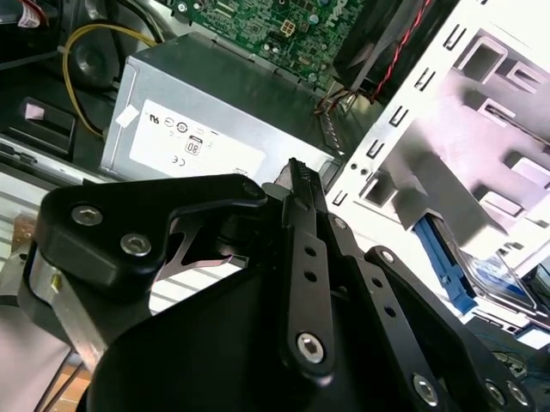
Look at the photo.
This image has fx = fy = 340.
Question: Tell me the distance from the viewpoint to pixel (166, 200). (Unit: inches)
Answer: 3.6in or so.

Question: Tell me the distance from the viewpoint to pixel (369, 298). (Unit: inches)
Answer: 3.3in or so.

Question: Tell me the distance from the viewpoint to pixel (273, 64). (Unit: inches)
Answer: 12.7in or so.

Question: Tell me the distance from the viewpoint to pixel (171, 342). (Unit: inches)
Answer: 2.4in or so.

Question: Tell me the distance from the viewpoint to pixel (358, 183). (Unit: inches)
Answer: 8.2in or so.

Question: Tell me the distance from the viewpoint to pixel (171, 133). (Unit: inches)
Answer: 8.2in or so.

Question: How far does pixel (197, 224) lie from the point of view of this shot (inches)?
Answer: Maybe 3.9in.

